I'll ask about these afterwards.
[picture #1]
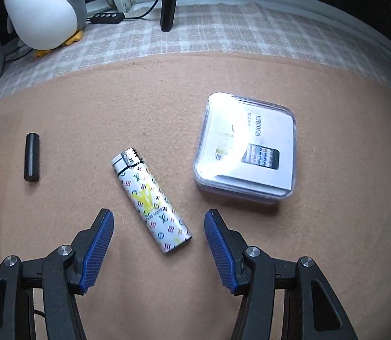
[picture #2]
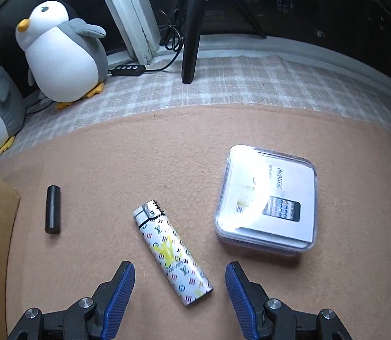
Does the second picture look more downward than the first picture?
no
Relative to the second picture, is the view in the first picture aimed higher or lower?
lower
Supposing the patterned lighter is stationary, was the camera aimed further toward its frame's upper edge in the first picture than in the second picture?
no
